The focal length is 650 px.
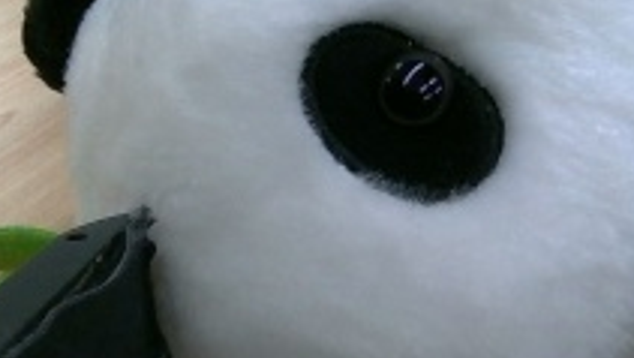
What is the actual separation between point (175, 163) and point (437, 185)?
0.116 feet

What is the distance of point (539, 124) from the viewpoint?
80mm

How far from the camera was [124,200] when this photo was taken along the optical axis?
9.7 cm

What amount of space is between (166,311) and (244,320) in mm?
14

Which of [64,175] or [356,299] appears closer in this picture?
[356,299]

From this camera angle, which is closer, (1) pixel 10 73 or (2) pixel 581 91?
(2) pixel 581 91

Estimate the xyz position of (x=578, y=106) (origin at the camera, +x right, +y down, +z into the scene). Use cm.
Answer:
(3.3, -0.9, 8.2)

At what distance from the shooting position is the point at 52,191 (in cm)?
18.9

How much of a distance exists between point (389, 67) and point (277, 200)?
0.95 inches

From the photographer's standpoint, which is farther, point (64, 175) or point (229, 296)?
point (64, 175)

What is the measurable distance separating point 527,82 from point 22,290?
0.065 metres

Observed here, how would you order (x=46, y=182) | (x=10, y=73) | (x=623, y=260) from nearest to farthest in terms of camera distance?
(x=623, y=260) < (x=46, y=182) < (x=10, y=73)

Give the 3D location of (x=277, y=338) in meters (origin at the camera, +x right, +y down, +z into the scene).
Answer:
(-0.005, 0.021, 0.085)

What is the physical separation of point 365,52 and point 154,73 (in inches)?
1.35

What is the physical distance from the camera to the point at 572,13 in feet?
0.282

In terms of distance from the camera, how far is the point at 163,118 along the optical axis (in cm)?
9.6

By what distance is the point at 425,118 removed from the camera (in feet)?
0.275

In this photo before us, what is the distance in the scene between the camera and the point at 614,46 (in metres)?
0.086

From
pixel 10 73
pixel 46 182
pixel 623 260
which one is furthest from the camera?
pixel 10 73

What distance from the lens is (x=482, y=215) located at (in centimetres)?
8.4

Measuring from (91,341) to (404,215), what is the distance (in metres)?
0.040

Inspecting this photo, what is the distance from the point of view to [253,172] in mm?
94

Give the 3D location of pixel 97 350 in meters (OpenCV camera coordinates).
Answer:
(-0.026, 0.020, 0.077)
